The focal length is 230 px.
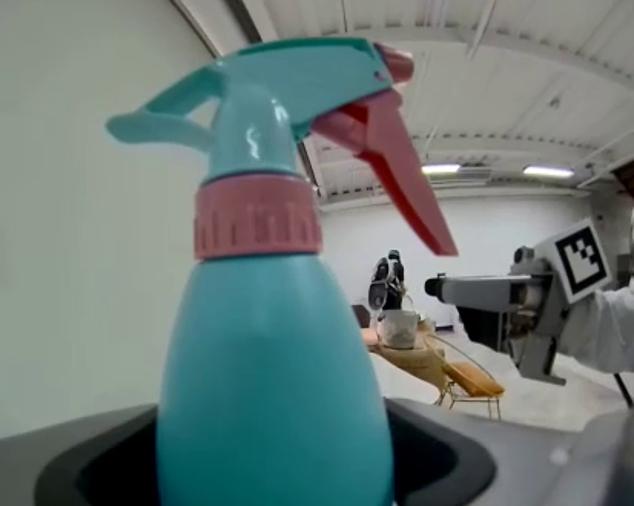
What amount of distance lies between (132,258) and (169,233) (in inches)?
7.09

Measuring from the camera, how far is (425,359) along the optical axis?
169.2 centimetres

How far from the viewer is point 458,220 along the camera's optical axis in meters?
3.929

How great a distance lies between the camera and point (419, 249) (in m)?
3.950

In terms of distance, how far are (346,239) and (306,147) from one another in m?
1.955

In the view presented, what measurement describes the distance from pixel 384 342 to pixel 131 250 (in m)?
1.890

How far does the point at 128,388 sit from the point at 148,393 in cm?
7.0

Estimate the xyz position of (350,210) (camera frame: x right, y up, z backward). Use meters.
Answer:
(0.603, 0.752, -4.224)

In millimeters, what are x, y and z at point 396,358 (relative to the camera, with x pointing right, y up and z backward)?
(657, -804, -1714)

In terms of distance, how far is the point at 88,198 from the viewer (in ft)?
1.206

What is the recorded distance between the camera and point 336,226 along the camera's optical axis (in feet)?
13.810

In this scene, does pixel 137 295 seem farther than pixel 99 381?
Yes

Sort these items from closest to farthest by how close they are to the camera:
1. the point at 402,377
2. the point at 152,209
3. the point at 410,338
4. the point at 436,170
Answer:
the point at 152,209 < the point at 402,377 < the point at 410,338 < the point at 436,170

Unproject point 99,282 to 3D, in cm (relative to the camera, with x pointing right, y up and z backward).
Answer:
(-47.6, -4.9, -36.9)

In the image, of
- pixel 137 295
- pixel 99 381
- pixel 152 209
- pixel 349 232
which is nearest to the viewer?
pixel 99 381

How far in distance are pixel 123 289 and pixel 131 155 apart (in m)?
0.383

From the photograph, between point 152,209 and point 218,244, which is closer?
point 218,244

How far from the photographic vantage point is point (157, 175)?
0.616 m

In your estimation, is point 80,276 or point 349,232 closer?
point 80,276

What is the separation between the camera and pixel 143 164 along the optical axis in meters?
0.559

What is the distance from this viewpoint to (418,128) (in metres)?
2.620

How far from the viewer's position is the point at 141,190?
0.547m

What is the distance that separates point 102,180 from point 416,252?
4169 mm
